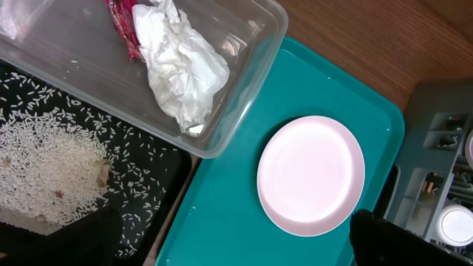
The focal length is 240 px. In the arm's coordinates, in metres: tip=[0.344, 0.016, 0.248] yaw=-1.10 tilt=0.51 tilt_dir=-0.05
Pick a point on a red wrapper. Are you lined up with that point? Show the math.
Red wrapper: pixel (122, 15)
Where the gripper would land: (188, 153)
Gap right in the image ≈ -0.080 m
Gap up in the image ≈ 0.163 m
Image right, in the arm's axes = (cos(yaw), sin(yaw)) = (cos(-1.10), sin(-1.10)) = (0.454, -0.891)
Image up, in the arm's axes = (-sin(yaw), cos(yaw)) = (0.891, 0.454)
Move = gap right * image right + gap up * image up = -0.080 * (0.454, -0.891) + 0.163 * (0.891, 0.454) = (0.109, 0.145) m
Goal = tip + move = (0.344, 0.016) + (0.109, 0.145) = (0.453, 0.161) m
Length of the move = sqrt(0.109^2 + 0.145^2) = 0.181 m
Lined up (within 0.02 m)? 0.181 >= 0.02, so no
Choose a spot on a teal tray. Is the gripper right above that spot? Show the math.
Teal tray: pixel (224, 233)
Where the gripper would land: (188, 153)
Gap right in the image ≈ 0.054 m
Gap up in the image ≈ -0.122 m
Image right, in the arm's axes = (cos(yaw), sin(yaw)) = (cos(-1.10), sin(-1.10)) = (0.454, -0.891)
Image up, in the arm's axes = (-sin(yaw), cos(yaw)) = (0.891, 0.454)
Move = gap right * image right + gap up * image up = 0.054 * (0.454, -0.891) + (-0.122) * (0.891, 0.454) = (-0.084, -0.104) m
Goal = tip + move = (0.344, 0.016) + (-0.084, -0.104) = (0.260, -0.088) m
Length of the move = sqrt((-0.084)^2 + (-0.104)^2) = 0.134 m
Lined up (within 0.02 m)? 0.134 >= 0.02, so no
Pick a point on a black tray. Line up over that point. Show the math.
Black tray: pixel (170, 166)
Where the gripper would land: (188, 153)
Gap right in the image ≈ -0.024 m
Gap up in the image ≈ -0.019 m
Image right, in the arm's axes = (cos(yaw), sin(yaw)) = (cos(-1.10), sin(-1.10)) = (0.454, -0.891)
Image up, in the arm's axes = (-sin(yaw), cos(yaw)) = (0.891, 0.454)
Move = gap right * image right + gap up * image up = -0.024 * (0.454, -0.891) + (-0.019) * (0.891, 0.454) = (-0.028, 0.013) m
Goal = tip + move = (0.344, 0.016) + (-0.028, 0.013) = (0.316, 0.029) m
Length of the move = sqrt((-0.028)^2 + 0.013^2) = 0.031 m
Already lined up (within 0.02 m)? 0.031 >= 0.02, so no
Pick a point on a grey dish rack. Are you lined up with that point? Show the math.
Grey dish rack: pixel (434, 170)
Where the gripper would land: (188, 153)
Gap right in the image ≈ 0.359 m
Gap up in the image ≈ -0.023 m
Image right, in the arm's axes = (cos(yaw), sin(yaw)) = (cos(-1.10), sin(-1.10)) = (0.454, -0.891)
Image up, in the arm's axes = (-sin(yaw), cos(yaw)) = (0.891, 0.454)
Move = gap right * image right + gap up * image up = 0.359 * (0.454, -0.891) + (-0.023) * (0.891, 0.454) = (0.142, -0.330) m
Goal = tip + move = (0.344, 0.016) + (0.142, -0.330) = (0.486, -0.314) m
Length of the move = sqrt(0.142^2 + (-0.330)^2) = 0.359 m
Lined up (within 0.02 m)? 0.359 >= 0.02, so no
